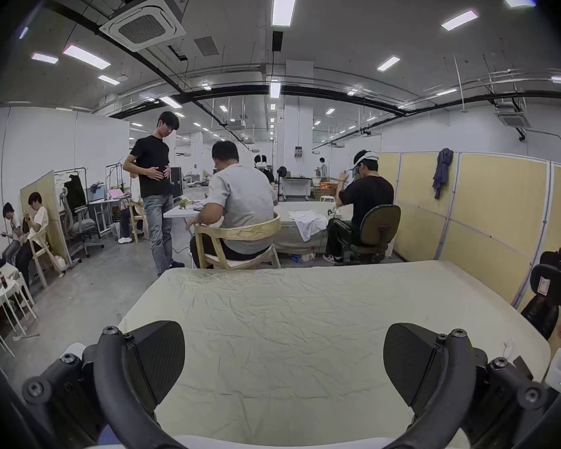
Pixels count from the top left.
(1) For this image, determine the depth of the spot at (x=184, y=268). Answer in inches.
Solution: 39.2 in.
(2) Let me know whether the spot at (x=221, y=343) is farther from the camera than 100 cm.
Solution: No.
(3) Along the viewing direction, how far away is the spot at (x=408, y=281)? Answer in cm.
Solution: 86.2 cm.
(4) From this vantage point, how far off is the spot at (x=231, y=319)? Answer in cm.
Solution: 65.2 cm.
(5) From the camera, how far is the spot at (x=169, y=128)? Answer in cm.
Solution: 144.1 cm.
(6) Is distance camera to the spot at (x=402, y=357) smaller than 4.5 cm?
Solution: No.
